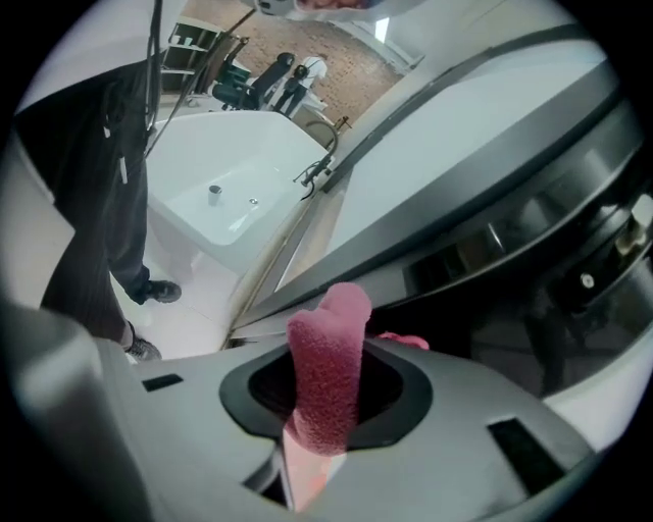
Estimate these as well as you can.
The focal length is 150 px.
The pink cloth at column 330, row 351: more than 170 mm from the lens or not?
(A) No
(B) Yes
A
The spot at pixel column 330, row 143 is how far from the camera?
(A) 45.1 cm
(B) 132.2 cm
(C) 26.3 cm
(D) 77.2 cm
B
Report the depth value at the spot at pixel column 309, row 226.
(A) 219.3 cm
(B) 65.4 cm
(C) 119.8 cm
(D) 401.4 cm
C
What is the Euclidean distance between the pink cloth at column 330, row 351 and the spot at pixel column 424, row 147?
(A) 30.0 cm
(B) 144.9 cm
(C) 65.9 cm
C
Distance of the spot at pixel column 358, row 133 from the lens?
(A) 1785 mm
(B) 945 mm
A
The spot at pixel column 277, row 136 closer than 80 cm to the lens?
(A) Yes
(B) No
B
